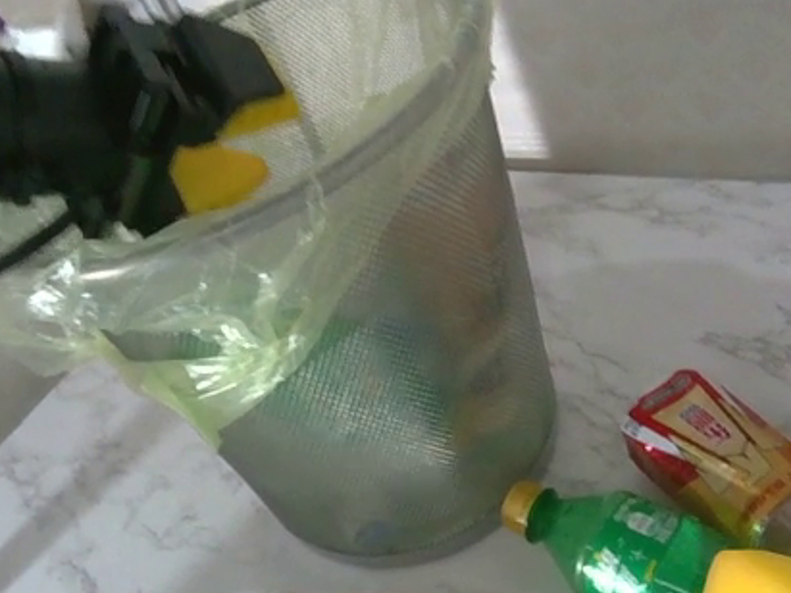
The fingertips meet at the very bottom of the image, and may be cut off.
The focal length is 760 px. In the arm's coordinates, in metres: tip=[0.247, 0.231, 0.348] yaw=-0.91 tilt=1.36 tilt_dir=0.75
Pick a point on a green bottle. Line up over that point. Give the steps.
Green bottle: pixel (637, 557)
Going straight down, the gripper lands: below the image
Gap right in the image ≈ 0.045 m
Gap up in the image ≈ 0.155 m
Image right, in the arm's axes = (cos(yaw), sin(yaw)) = (cos(-0.91), sin(-0.91)) = (0.614, -0.790)
Image up, in the arm's axes = (-sin(yaw), cos(yaw)) = (0.790, 0.614)
Move = gap right * image right + gap up * image up = 0.045 * (0.614, -0.790) + 0.155 * (0.790, 0.614) = (0.150, 0.060) m
Goal = tip + move = (0.247, 0.231) + (0.150, 0.060) = (0.397, 0.291) m
Distance to move = sqrt(0.150^2 + 0.060^2) = 0.162 m
Lined up before moving (within 0.02 m)? 0.162 >= 0.02, so no
